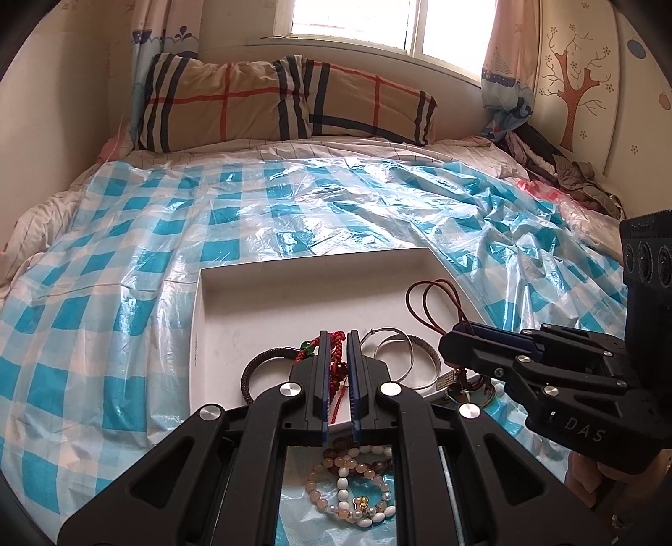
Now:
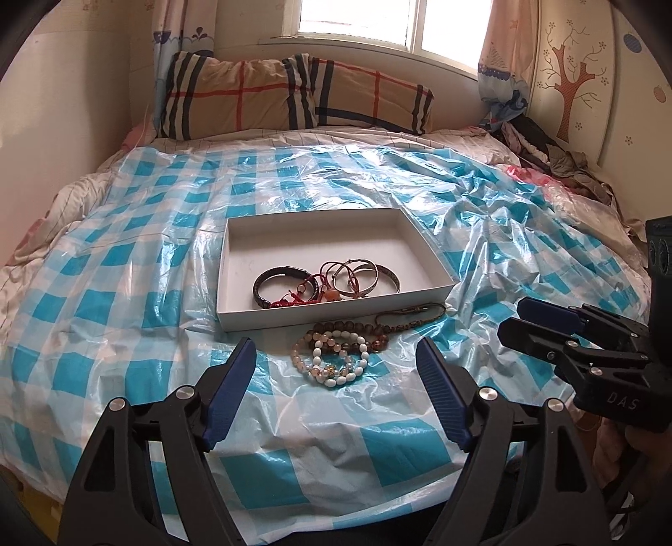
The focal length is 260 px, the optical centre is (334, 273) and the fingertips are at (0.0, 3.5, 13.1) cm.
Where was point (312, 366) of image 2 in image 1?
[338, 503]
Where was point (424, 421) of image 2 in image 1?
out of view
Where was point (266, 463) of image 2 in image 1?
out of view
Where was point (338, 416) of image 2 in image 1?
out of view
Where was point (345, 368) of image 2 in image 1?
[383, 501]
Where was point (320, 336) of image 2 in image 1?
[344, 460]
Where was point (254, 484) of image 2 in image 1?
out of view
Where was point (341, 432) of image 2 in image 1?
out of view
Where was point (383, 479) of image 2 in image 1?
out of view
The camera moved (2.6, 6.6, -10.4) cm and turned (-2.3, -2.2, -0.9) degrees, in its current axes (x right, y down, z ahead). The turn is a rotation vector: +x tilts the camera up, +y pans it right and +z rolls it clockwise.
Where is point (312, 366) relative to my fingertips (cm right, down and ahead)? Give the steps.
Same point in image 1: (338, 503)
Lens distortion: too large to triangulate
Estimated depth ~ 24.3 cm
Right of the camera ~ -2.1 cm
Down from the camera ~ 9.1 cm
Offset = (right, down, depth) - fingertips = (-2.1, 9.1, 24.3) - (0.0, 3.5, 13.1) = (-2.1, 5.6, 11.2) cm
Between the fingers? no
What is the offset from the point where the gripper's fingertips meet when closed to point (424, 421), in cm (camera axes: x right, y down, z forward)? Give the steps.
Same point in image 1: out of view, so can't triangulate
Estimated depth ~ 17.9 cm
Right of the camera ~ 7.5 cm
Down from the camera ~ 12.2 cm
Offset = (right, down, depth) - fingertips = (7.5, 12.2, 17.9) - (0.0, 3.5, 13.1) = (7.5, 8.7, 4.8) cm
Between the fingers? no
